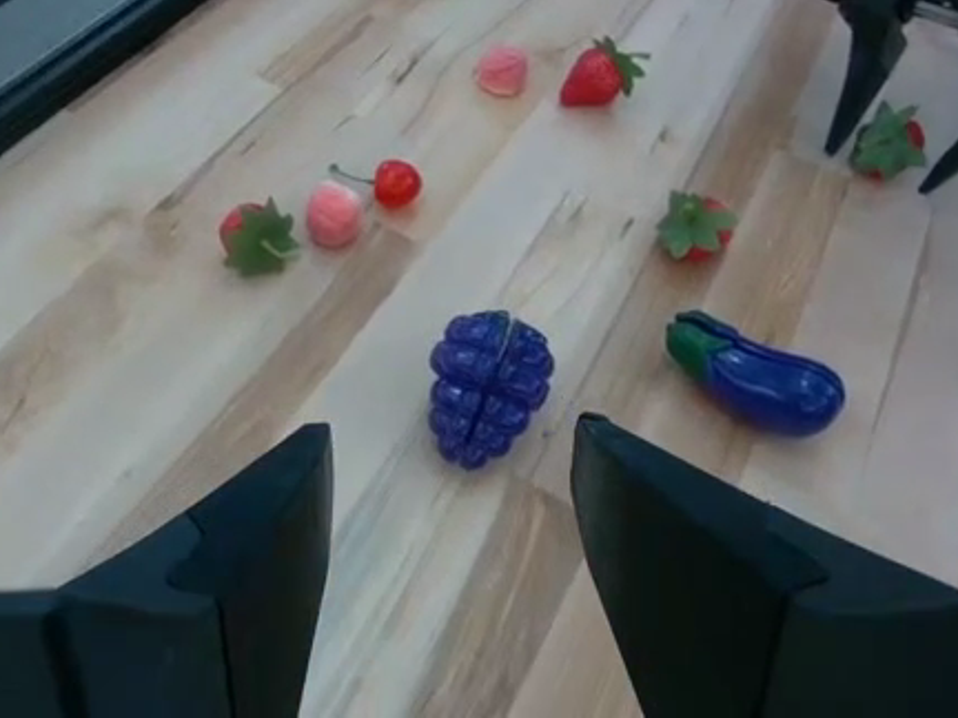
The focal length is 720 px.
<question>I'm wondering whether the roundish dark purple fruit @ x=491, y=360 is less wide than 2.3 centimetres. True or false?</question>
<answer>false</answer>
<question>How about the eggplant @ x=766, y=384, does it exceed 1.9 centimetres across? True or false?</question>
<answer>true</answer>
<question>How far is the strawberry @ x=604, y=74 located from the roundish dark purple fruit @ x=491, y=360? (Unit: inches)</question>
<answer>8.6</answer>
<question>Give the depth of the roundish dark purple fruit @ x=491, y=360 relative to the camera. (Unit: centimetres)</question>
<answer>28.0</answer>
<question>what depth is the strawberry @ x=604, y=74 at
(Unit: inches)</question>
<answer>16.1</answer>
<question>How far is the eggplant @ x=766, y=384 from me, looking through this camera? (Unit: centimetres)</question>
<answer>29.8</answer>
